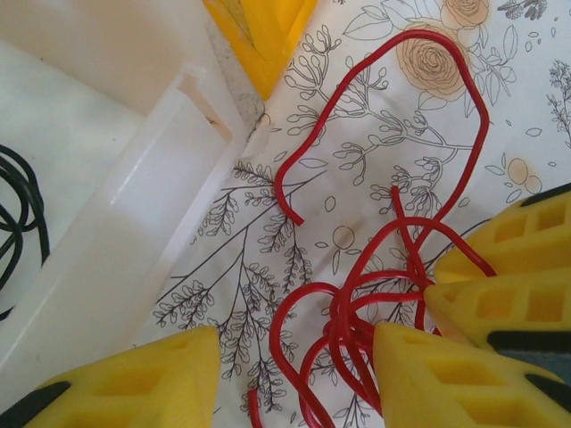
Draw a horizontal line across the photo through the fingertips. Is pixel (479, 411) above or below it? In the photo, pixel (479, 411) is below the fingertips.
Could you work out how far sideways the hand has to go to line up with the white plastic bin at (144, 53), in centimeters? Roughly 3.9 cm left for the white plastic bin at (144, 53).
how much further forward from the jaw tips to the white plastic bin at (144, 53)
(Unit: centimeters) Close to 2.8 cm.
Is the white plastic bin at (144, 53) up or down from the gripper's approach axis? In the gripper's own frame, the vertical direction toward the white plastic bin at (144, 53) is up.
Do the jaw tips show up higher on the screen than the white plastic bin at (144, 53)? No.
